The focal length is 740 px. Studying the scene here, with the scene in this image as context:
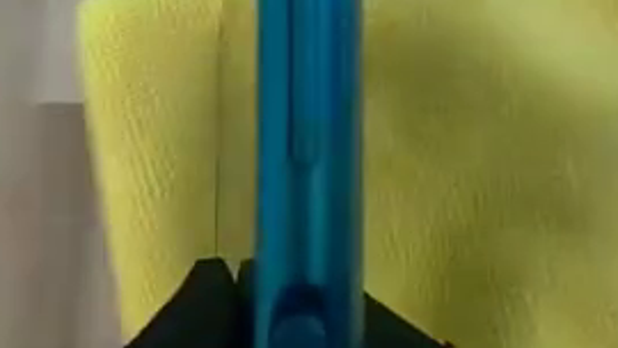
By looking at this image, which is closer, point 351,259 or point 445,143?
point 351,259

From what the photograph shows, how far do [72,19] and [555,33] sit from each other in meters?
0.114

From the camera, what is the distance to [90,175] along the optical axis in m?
0.178

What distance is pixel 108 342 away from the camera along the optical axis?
0.556 feet

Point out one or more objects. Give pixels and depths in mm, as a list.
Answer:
- cloth (561, 188): 152 mm

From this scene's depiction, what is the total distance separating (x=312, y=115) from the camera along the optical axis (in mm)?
62

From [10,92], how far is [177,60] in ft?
0.175

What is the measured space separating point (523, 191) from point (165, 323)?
9.2 centimetres

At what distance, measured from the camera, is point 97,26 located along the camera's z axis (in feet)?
0.541

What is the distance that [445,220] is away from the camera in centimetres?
15.3

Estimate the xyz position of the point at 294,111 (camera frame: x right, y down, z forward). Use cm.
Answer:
(-0.1, -0.5, 6.2)

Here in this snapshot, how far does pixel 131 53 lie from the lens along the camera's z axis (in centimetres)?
16.3

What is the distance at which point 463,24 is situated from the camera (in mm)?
157

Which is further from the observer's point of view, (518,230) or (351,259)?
(518,230)

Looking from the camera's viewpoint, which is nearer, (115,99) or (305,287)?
(305,287)

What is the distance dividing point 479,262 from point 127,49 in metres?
0.087

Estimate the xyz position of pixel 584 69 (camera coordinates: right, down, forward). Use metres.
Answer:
(0.053, -0.020, 0.155)

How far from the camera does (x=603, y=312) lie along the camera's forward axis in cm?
14.9
